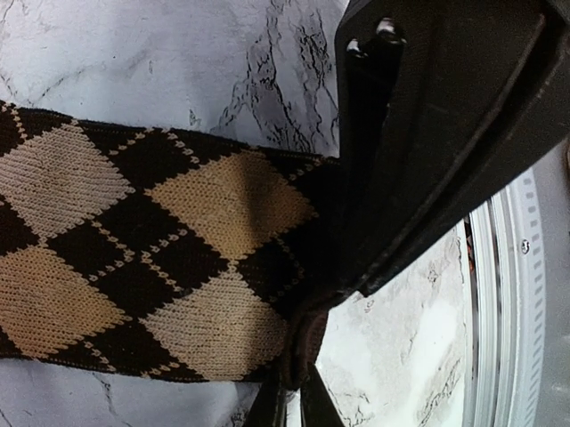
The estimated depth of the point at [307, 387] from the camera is 0.080 m.
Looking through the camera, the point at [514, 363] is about 0.157 m away.
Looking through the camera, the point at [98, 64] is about 0.082 m away.
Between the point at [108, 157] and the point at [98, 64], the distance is 0.039 m.
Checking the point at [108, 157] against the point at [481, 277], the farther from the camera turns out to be the point at [481, 277].
